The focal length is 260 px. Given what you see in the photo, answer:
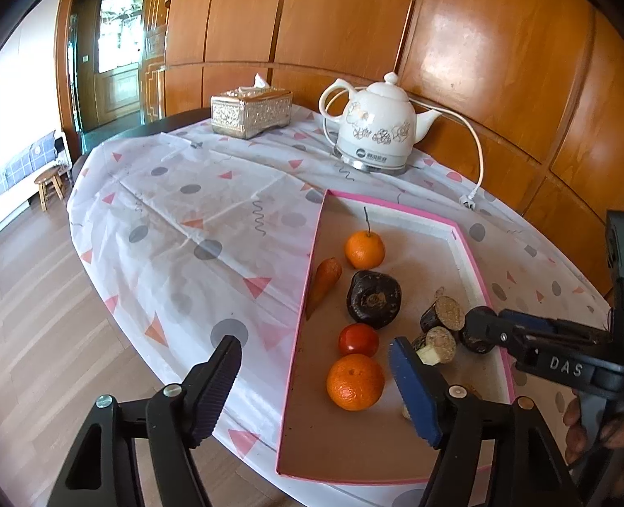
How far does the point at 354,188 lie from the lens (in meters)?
0.38

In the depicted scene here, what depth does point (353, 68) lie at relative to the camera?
1.642 feet

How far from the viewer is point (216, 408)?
0.237 ft

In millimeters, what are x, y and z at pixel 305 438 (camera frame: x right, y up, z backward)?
(-5, -121, -135)

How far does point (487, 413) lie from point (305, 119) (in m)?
0.70

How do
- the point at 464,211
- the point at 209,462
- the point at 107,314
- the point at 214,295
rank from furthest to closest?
the point at 107,314 → the point at 209,462 → the point at 464,211 → the point at 214,295

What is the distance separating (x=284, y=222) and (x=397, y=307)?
0.17m

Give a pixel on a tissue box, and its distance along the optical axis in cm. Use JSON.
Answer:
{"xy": [252, 111], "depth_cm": 46.9}

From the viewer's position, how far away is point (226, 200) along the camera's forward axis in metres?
0.32

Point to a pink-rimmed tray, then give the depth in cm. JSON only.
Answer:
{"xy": [306, 289], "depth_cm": 19.5}

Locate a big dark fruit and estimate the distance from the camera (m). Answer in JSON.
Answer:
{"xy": [374, 298], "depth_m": 0.200}

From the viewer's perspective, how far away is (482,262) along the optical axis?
1.020ft

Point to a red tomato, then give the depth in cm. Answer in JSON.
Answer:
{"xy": [358, 340], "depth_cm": 17.4}

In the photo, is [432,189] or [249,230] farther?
[432,189]

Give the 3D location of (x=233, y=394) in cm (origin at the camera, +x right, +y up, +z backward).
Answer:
(-5.9, -10.5, -16.3)

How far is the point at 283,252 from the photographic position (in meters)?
0.26

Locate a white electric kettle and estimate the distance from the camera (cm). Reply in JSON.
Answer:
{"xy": [376, 127], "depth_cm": 39.7}

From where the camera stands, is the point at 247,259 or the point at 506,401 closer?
the point at 506,401

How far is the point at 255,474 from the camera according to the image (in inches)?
17.48

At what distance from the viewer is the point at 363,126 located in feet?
1.33

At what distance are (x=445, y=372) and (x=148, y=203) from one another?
0.40 m

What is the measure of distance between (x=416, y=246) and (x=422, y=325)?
4.74 inches
